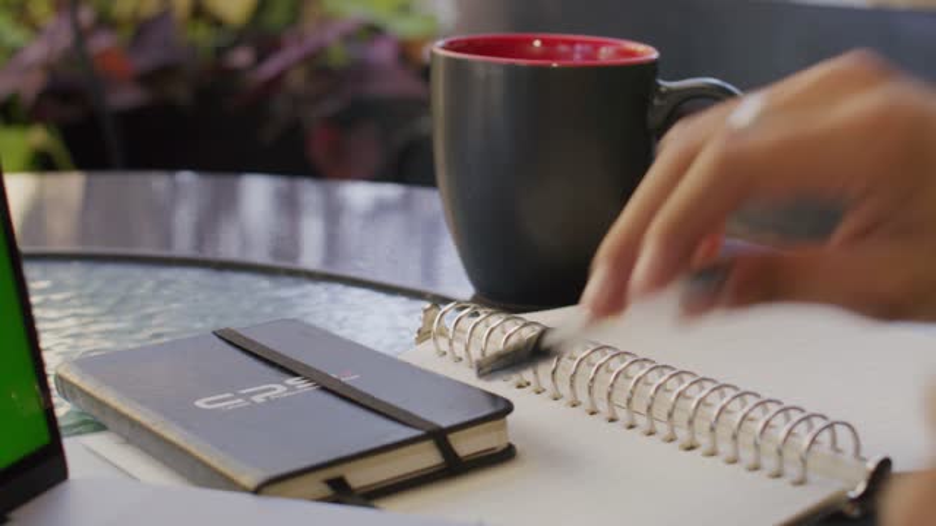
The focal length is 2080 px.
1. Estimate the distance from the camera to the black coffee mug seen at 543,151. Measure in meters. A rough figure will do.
Approx. 0.82 m
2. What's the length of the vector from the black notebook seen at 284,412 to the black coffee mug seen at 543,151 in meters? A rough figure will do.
Approx. 0.21 m
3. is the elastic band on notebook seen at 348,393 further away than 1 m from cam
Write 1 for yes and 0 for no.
0
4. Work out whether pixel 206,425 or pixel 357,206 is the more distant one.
Pixel 357,206
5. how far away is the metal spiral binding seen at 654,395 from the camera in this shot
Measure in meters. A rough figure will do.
Approx. 0.69 m
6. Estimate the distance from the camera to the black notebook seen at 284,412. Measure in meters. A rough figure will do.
Approx. 0.66 m
